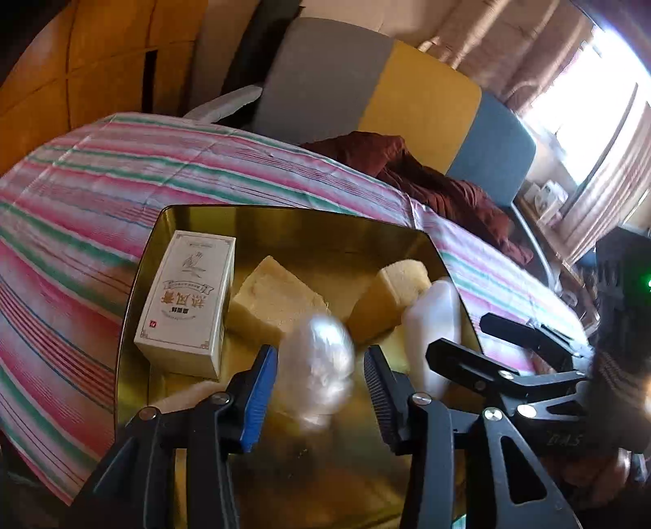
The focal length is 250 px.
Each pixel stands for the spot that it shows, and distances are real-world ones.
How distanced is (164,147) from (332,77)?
0.657m

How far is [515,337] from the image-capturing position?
0.506 ft

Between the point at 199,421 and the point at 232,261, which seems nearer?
the point at 199,421

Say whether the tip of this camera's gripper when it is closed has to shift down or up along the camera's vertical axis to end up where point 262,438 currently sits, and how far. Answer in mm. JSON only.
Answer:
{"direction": "down", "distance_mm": 76}

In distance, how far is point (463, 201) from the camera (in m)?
0.501

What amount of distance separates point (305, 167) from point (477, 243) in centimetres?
36.3

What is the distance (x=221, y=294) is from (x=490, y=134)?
3.510 ft

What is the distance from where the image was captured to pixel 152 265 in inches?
6.18

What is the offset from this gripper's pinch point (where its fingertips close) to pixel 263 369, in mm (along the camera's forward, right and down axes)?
(-29, -24, 1)

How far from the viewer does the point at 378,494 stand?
147 millimetres

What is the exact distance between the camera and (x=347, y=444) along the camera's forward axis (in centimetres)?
16.8

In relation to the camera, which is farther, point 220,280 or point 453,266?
point 453,266

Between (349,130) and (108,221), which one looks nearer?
(108,221)

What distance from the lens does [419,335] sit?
17.1cm

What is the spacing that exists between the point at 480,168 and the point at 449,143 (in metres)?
0.173

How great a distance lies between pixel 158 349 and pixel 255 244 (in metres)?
0.144

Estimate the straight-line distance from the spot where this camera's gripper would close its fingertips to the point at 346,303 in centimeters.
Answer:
11.6

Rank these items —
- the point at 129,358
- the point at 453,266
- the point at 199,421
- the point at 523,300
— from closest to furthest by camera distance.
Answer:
the point at 199,421, the point at 129,358, the point at 453,266, the point at 523,300

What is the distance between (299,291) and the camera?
0.198 metres

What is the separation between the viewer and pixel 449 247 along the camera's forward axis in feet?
1.213

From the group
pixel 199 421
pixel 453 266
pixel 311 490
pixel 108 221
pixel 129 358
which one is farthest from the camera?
pixel 453 266

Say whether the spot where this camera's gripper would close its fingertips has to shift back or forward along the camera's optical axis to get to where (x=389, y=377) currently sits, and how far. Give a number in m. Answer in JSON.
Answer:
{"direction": "back", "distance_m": 0.038}

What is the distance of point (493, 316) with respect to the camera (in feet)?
0.576

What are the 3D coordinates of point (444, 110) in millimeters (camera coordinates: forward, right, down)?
(655, 449, -629)

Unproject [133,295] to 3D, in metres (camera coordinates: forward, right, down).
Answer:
(0.130, -0.120, 0.007)

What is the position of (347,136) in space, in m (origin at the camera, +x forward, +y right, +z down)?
(0.498, 0.063, -0.340)

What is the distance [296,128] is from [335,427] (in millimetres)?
915
